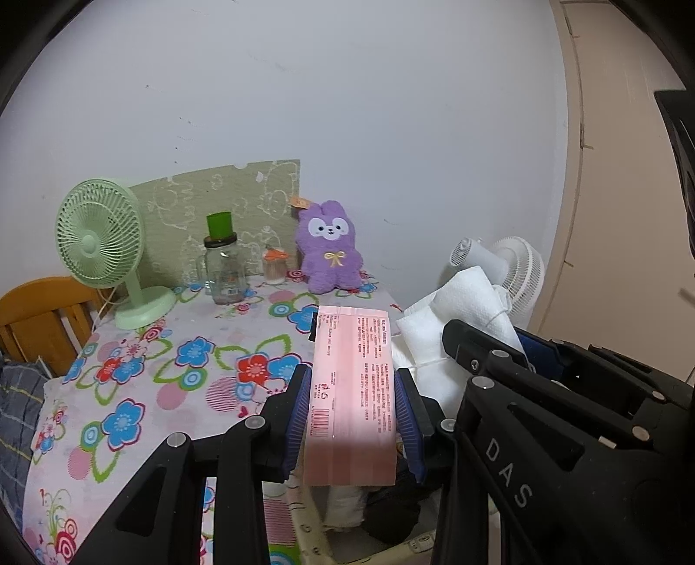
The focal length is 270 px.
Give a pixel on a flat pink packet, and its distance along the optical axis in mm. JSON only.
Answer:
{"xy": [353, 383], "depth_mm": 118}

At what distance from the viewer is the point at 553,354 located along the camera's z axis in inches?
3.65

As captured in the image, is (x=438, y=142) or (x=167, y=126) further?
(x=438, y=142)

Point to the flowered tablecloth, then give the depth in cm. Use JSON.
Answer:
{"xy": [174, 370], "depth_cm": 35.0}

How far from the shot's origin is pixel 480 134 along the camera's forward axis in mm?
633

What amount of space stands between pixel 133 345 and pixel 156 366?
10.7 centimetres

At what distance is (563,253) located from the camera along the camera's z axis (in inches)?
33.61

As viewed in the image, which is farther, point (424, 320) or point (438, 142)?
point (438, 142)

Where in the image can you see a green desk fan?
(102, 244)

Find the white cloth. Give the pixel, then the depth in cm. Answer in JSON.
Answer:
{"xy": [456, 313], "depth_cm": 13.1}

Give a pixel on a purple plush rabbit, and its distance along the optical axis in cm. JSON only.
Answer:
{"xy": [331, 246], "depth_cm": 56.1}

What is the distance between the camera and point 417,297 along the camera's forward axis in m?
0.862

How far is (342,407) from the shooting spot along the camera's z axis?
0.111 metres

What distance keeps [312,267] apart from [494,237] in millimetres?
680

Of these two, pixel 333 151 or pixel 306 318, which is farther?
pixel 333 151

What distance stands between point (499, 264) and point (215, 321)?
0.713 metres

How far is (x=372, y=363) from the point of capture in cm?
12.5

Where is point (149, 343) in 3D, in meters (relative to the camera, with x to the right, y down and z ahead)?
(-0.381, 0.075, 0.398)

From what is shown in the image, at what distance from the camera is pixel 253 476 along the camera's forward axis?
5.7cm

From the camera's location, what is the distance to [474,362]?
10.3 centimetres

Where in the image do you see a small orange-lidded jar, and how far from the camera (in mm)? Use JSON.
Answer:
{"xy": [275, 265], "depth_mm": 580}

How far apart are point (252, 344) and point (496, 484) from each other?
423 millimetres

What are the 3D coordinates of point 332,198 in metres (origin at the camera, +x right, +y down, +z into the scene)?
(-0.046, -0.262, 0.630)
